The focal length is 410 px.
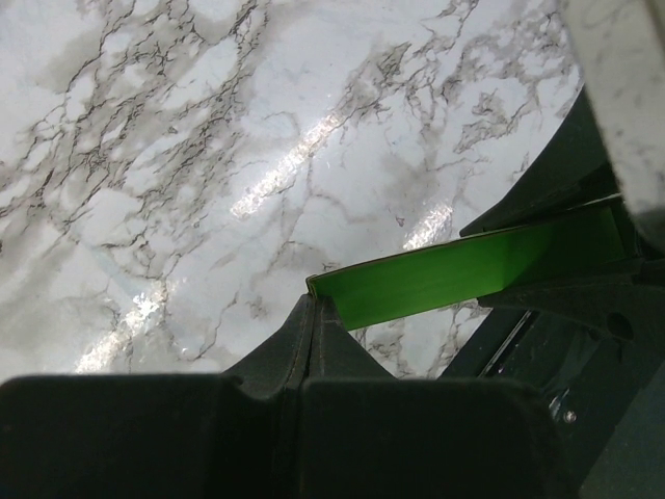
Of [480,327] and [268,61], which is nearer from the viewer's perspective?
[268,61]

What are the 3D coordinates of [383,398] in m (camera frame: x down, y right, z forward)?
(0.012, 0.004, 0.033)

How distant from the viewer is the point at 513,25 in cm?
37.3

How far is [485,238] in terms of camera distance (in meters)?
0.153

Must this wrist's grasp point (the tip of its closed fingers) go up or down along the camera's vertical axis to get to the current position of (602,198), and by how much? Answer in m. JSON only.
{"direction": "up", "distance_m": 0.039}

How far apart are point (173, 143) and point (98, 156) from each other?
50mm

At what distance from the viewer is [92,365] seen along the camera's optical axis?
0.264 metres

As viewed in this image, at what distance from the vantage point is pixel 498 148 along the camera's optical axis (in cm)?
35.6

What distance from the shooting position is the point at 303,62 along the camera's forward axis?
318 mm

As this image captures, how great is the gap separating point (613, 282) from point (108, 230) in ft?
0.928

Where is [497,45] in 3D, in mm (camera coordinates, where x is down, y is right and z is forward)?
(-190, 147, 366)

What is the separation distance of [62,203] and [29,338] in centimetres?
8.9

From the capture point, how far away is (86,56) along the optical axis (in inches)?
11.01

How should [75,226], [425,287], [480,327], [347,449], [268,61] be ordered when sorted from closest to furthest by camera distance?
[347,449], [425,287], [75,226], [268,61], [480,327]

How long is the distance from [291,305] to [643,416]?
0.338 meters

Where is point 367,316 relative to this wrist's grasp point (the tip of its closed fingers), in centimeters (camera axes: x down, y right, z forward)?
(0.5, 1.8, 0.4)

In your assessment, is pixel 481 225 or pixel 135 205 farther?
pixel 135 205

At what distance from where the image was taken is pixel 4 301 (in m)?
0.255

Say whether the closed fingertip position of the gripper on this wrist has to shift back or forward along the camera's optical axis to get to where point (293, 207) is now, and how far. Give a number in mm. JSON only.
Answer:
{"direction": "forward", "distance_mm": 157}

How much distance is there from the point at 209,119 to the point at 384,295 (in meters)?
0.215

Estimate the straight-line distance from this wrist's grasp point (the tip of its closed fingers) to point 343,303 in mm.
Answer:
9

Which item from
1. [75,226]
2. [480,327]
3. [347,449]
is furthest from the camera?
[480,327]

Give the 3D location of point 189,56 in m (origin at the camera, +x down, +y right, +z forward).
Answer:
(-0.145, -0.107, 0.297)

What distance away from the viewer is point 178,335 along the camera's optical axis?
27.8cm

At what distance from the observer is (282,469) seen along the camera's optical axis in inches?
2.41

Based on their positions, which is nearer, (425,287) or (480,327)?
(425,287)

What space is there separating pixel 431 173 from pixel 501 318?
0.448ft
